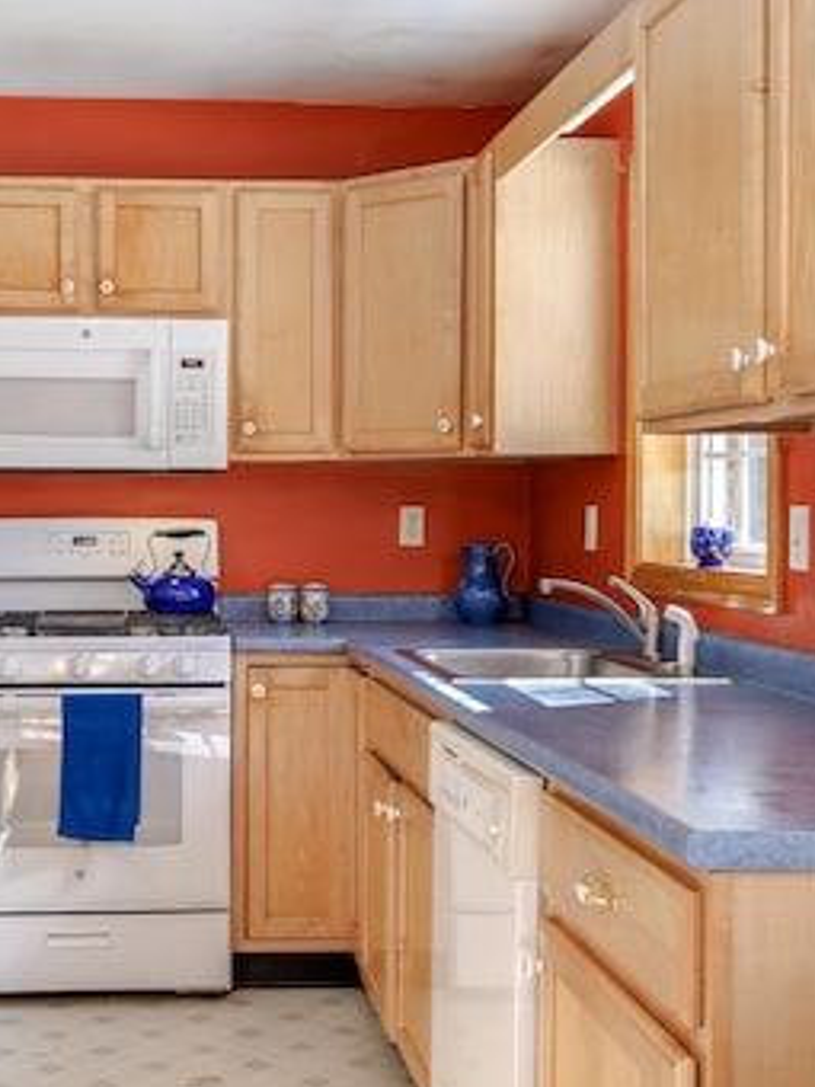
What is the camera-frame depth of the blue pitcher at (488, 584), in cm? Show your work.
Edge pixels: (484, 542), (484, 625)
Real size parallel to the image plane ≈ 23.3 cm
Size in pixels = 625 - 542 = 83 px
Focal length ≈ 1400 px
Distance = focal length * real size / size in pixels = 1400 * 23.3 / 83 = 393.0 cm
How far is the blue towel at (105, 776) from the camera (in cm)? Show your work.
Edge pixels: (103, 693), (99, 842)
Real size parallel to the image plane ≈ 36.1 cm
Size in pixels = sqrt((103 - 99)^2 + (842 - 693)^2) = 149 px
Distance = focal length * real size / size in pixels = 1400 * 36.1 / 149 = 339.2 cm
